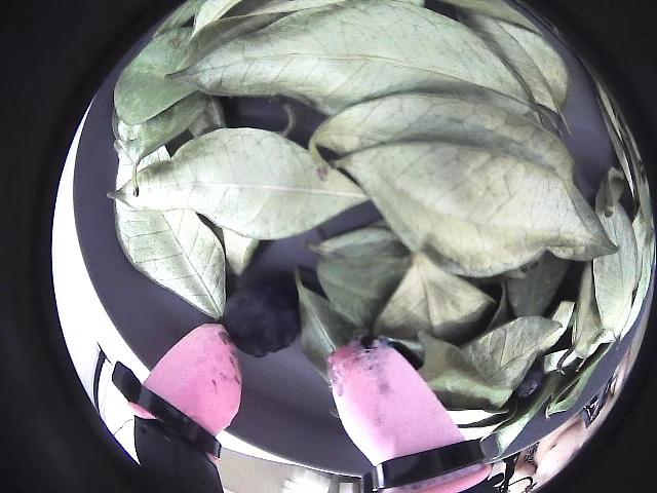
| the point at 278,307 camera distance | 104 millimetres |
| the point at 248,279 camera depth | 106 millimetres |
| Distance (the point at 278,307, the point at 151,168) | 52 millimetres |
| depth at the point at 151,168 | 97 millimetres |
